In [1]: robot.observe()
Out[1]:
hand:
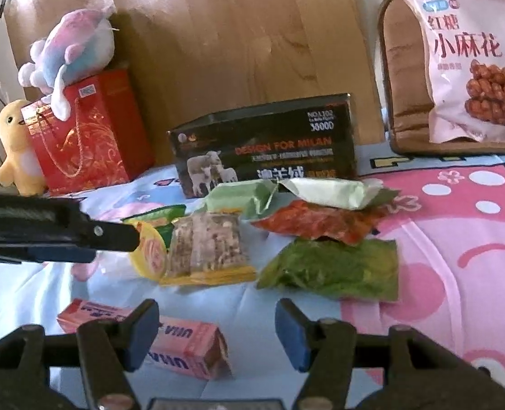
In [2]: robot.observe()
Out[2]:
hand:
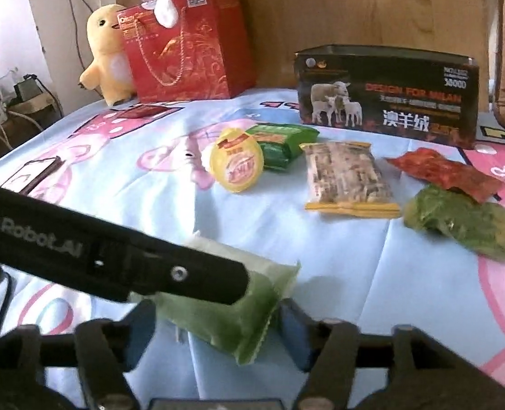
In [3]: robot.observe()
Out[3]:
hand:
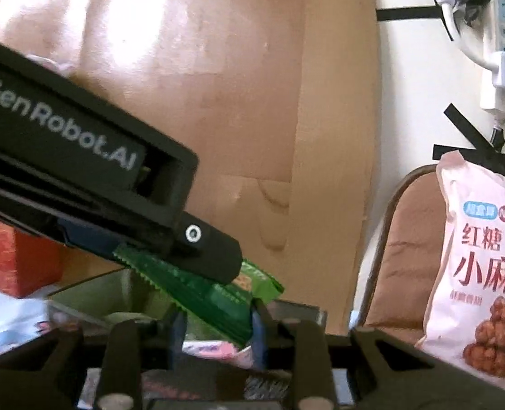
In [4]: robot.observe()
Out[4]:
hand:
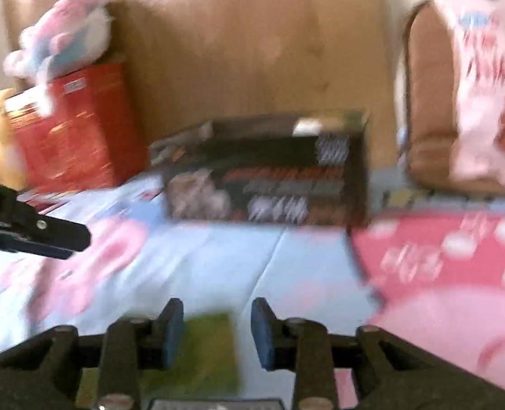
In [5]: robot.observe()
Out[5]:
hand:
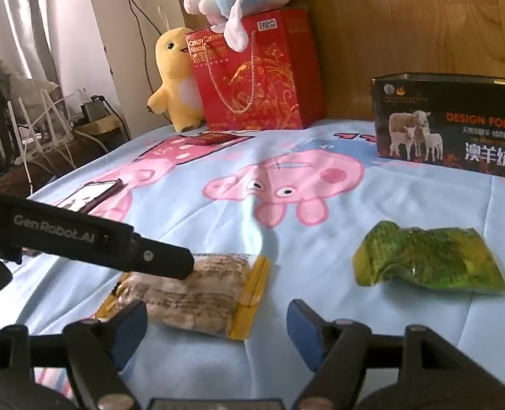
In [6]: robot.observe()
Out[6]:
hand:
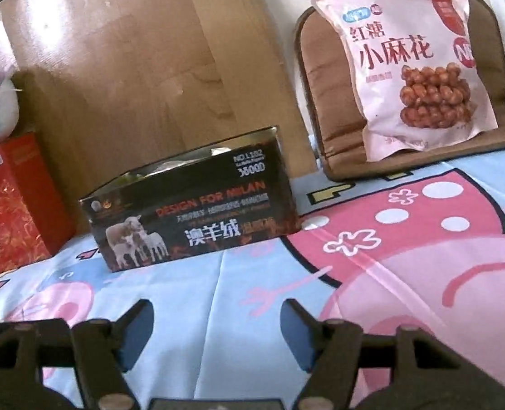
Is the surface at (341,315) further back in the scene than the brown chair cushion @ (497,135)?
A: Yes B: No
B: No
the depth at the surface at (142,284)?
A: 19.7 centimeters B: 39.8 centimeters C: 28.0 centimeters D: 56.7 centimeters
C: 28.0 centimeters
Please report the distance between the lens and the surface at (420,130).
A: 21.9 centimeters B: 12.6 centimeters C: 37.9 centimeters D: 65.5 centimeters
C: 37.9 centimeters
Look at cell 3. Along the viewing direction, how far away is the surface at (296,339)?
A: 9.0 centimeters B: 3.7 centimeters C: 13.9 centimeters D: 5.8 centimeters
A: 9.0 centimeters
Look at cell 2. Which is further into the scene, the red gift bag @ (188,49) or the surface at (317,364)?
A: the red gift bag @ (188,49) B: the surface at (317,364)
A: the red gift bag @ (188,49)
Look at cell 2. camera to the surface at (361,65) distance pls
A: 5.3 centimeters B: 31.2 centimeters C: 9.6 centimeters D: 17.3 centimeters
B: 31.2 centimeters
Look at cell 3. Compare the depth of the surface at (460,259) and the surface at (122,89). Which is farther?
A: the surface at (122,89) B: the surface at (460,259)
A: the surface at (122,89)
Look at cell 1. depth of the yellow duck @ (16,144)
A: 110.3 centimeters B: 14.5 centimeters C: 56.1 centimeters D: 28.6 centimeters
C: 56.1 centimeters
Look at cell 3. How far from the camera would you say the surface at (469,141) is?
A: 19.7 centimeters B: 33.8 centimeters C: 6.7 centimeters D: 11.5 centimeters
B: 33.8 centimeters
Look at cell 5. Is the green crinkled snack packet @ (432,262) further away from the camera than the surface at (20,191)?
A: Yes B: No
B: No
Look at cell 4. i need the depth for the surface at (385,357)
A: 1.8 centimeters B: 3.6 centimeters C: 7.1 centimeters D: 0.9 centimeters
C: 7.1 centimeters
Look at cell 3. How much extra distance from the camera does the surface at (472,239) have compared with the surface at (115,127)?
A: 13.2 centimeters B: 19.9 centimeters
B: 19.9 centimeters
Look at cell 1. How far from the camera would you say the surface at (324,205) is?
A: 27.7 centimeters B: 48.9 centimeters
A: 27.7 centimeters
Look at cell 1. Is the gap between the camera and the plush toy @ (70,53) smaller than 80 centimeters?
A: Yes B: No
A: Yes
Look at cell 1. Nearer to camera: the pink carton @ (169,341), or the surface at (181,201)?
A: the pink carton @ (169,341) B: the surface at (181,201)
A: the pink carton @ (169,341)
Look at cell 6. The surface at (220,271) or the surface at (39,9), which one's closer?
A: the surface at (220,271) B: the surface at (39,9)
A: the surface at (220,271)
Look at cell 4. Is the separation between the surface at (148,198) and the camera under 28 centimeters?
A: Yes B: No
B: No
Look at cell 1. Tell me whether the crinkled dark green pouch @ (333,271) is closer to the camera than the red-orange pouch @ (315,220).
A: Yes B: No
A: Yes
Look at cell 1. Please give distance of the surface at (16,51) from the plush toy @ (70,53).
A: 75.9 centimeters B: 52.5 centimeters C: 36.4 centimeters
C: 36.4 centimeters
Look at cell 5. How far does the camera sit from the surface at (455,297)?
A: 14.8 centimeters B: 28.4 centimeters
A: 14.8 centimeters
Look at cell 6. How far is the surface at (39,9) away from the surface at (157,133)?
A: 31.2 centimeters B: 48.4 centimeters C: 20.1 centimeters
A: 31.2 centimeters
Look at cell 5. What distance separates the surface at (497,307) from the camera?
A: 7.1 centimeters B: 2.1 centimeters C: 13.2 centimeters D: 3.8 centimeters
C: 13.2 centimeters
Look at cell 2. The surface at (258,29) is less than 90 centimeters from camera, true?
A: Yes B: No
A: Yes
